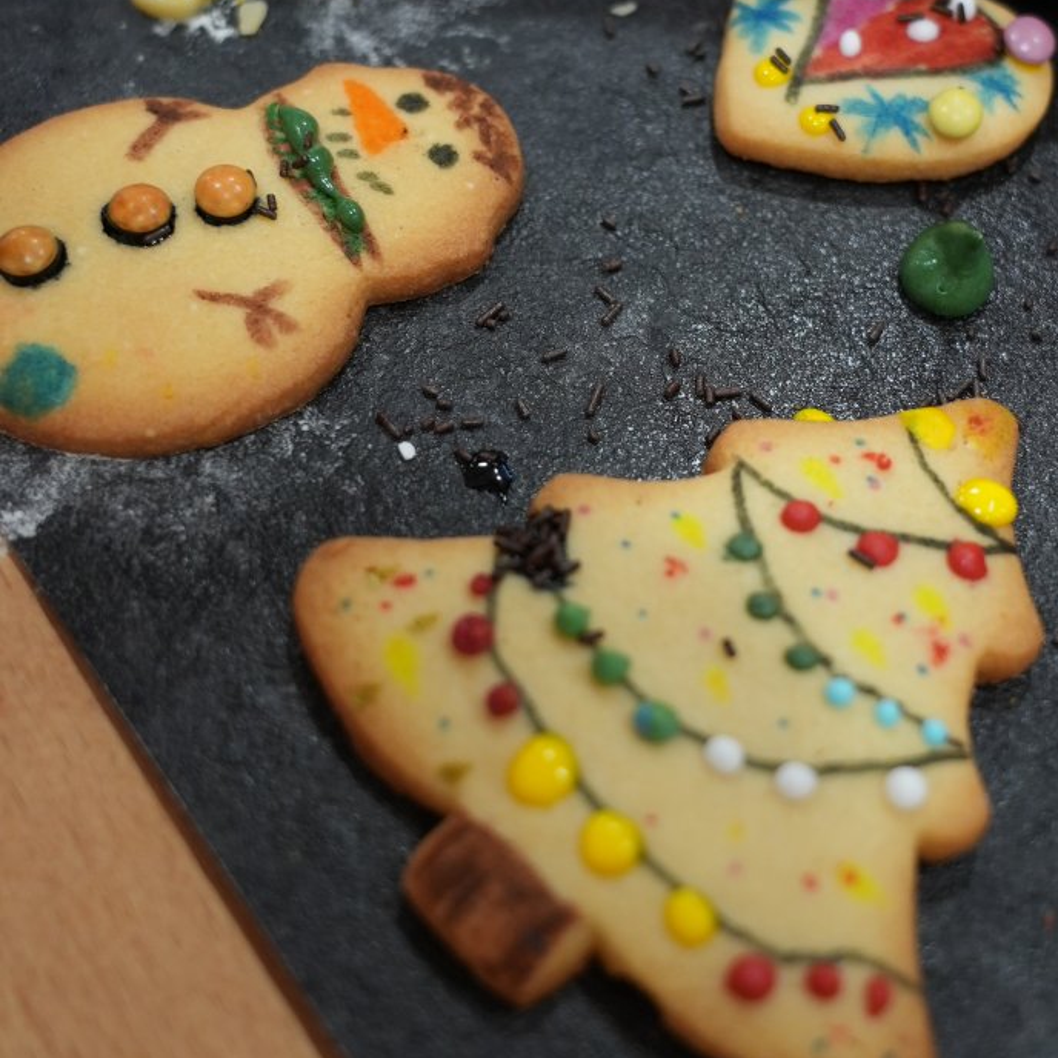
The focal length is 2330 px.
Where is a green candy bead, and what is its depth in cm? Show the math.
Pixel: (948, 269)
Edge pixels: (948, 317), (949, 222)
Span in pixels = √((949 - 948)² + (317 - 222)²) = 95 px
Physical span ≈ 1.3 cm
Distance from the camera = focal length × physical span / span in pixels = 2330 × 1.3 / 95 = 31.9 cm
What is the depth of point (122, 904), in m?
0.272
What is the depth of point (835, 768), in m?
0.275
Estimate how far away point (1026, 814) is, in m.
0.284
